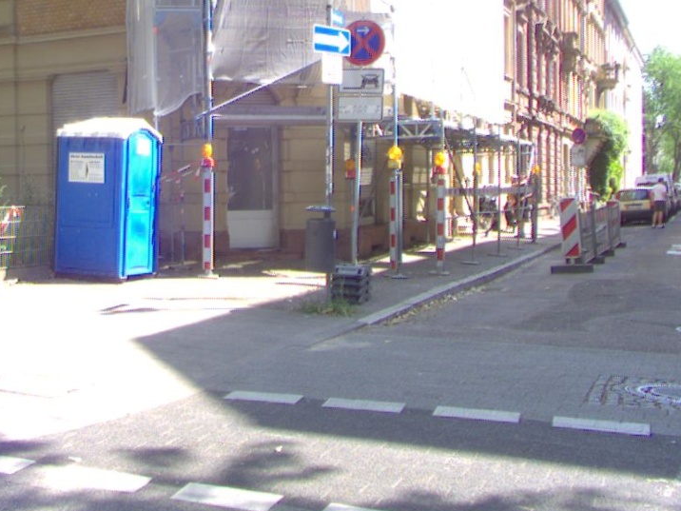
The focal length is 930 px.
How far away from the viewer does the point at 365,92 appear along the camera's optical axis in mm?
12274

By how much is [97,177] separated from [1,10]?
6.51m

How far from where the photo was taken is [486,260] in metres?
20.1

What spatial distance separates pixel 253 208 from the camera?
689 inches

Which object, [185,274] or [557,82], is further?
[557,82]

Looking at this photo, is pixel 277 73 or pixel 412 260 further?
pixel 412 260

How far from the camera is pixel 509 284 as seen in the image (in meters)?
17.0

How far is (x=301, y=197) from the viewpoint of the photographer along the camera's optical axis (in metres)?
17.5

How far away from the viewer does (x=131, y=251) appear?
13091mm

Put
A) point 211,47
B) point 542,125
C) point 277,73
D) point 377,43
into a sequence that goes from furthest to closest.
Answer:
point 542,125 > point 277,73 > point 211,47 > point 377,43

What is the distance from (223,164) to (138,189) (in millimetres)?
3861

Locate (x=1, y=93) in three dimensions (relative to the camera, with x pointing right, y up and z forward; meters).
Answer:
(-6.57, 3.04, 17.32)

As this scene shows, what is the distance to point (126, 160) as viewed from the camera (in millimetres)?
12761

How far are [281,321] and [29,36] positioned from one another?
9.72 metres

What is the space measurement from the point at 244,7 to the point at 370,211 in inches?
248

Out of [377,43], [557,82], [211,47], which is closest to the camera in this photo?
[377,43]

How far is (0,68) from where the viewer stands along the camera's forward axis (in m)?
17.2

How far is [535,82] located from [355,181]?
2475cm

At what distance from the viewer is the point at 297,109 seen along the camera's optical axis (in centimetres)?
1462

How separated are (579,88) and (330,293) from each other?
47.3m

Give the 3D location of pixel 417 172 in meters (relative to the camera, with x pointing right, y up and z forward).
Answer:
(1.74, 1.92, 23.37)

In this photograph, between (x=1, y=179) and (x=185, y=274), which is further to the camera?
(x=1, y=179)

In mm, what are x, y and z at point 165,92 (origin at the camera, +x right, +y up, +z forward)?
(-3045, 2762, 16204)
